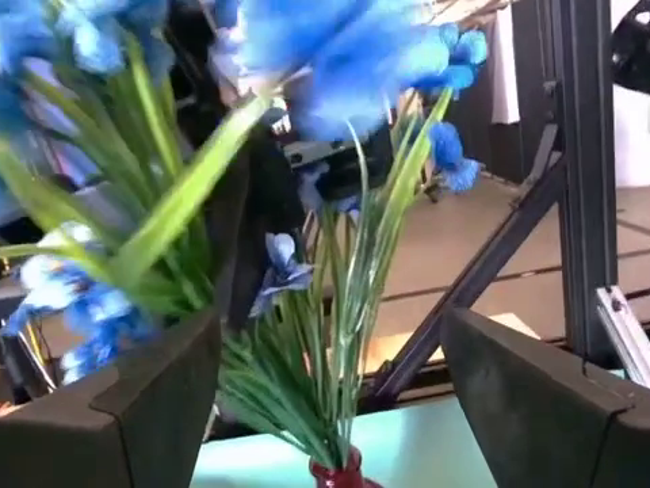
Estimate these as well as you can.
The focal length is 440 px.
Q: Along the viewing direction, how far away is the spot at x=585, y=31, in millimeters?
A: approx. 358 mm
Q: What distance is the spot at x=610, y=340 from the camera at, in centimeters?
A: approx. 41.6 cm
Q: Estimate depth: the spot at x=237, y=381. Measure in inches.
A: approx. 8.2 in
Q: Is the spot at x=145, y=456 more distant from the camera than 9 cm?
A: no
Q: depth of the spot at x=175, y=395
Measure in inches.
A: approx. 2.9 in
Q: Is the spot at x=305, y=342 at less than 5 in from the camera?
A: no
